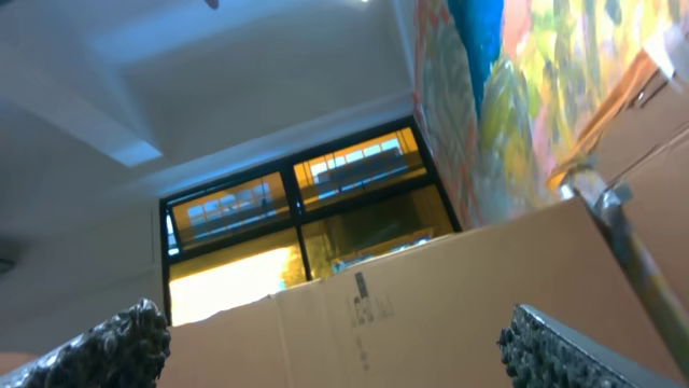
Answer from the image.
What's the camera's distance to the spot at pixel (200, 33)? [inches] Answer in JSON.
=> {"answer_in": 97.3}
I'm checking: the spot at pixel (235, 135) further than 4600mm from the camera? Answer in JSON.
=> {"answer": false}
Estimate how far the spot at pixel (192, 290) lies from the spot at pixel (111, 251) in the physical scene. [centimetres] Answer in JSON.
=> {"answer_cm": 91.6}
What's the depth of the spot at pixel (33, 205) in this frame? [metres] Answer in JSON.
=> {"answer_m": 3.331}
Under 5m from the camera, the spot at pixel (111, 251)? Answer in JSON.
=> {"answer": true}
